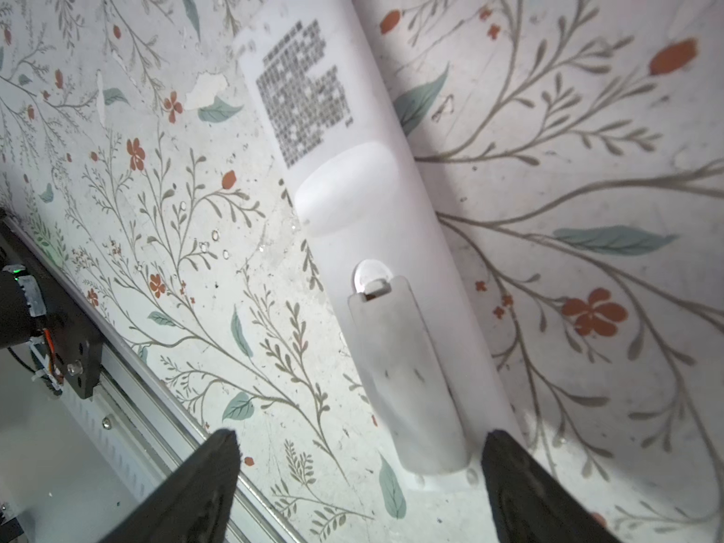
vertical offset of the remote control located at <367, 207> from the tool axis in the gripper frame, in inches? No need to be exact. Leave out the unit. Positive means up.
2
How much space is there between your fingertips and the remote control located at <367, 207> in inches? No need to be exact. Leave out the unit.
3
